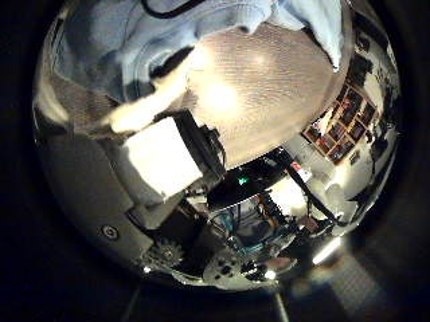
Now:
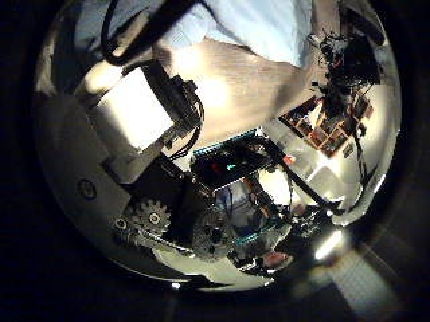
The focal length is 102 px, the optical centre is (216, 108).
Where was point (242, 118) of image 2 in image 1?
[270, 141]
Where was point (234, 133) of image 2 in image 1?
[258, 156]
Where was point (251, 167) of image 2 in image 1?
[266, 183]
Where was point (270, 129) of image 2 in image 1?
[288, 143]
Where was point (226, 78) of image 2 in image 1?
[268, 100]
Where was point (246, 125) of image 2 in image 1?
[271, 147]
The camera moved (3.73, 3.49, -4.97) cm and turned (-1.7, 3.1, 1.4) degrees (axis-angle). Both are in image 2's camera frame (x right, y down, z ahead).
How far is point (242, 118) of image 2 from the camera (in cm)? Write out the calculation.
Same point in image 1: (270, 141)
Lens distortion: too large to triangulate
Depth ≈ 24.2 cm
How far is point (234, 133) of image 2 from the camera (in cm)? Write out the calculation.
Same point in image 1: (258, 156)
Lens distortion: too large to triangulate
Depth ≈ 26.6 cm
